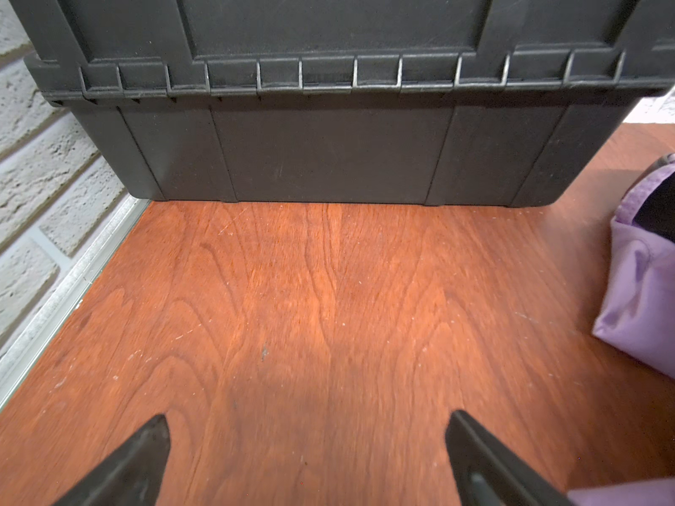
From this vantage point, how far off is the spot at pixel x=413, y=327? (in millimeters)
193mm.
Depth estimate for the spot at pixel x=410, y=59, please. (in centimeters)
17.2cm.
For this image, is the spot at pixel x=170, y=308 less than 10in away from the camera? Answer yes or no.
Yes.
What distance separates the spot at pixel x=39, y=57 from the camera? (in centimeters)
17.1cm.
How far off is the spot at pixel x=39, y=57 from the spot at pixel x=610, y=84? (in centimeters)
35.0cm.
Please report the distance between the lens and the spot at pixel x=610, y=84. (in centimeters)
18.0cm.
